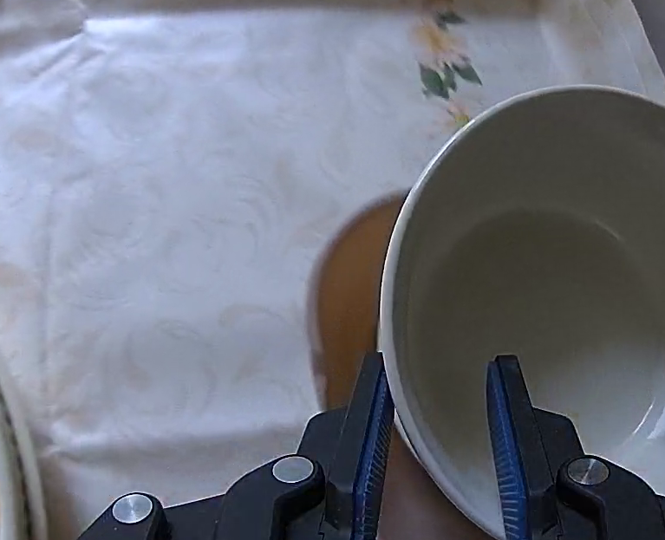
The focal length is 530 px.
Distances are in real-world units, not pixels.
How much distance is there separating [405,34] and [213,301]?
0.593 ft

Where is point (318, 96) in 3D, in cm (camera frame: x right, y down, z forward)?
(-0.9, -8.7, 26.1)

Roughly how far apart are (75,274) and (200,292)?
2.35 inches

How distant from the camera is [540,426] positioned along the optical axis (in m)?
0.081

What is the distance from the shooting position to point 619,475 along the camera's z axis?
6.5cm

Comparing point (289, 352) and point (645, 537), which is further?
point (289, 352)

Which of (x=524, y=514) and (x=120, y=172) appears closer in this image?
(x=524, y=514)

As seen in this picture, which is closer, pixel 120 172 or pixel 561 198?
pixel 561 198

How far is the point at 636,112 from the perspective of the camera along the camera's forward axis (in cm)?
10.7

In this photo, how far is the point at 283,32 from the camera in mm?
271

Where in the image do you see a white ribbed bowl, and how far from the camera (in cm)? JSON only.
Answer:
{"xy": [581, 269], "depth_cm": 13.3}

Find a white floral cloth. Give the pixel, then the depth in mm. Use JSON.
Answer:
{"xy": [139, 156], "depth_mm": 241}

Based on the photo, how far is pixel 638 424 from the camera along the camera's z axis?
12.7 cm

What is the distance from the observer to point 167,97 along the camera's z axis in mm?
251

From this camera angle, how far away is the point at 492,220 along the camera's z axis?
12.9cm

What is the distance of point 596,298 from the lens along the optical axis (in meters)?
0.133

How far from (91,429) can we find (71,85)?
6.66 inches

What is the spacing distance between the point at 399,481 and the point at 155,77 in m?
0.221

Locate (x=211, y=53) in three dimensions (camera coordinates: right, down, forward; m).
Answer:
(-0.067, -0.112, 0.262)
